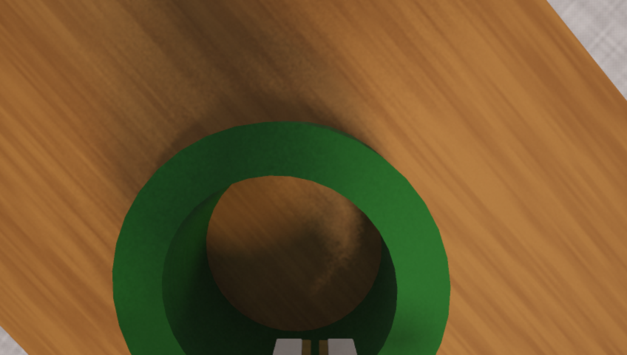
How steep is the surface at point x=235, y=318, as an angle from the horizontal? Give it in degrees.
90
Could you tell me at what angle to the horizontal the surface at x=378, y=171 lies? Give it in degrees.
0
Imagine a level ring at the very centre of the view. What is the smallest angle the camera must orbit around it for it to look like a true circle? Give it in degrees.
8
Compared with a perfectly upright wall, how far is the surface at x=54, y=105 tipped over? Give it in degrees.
90
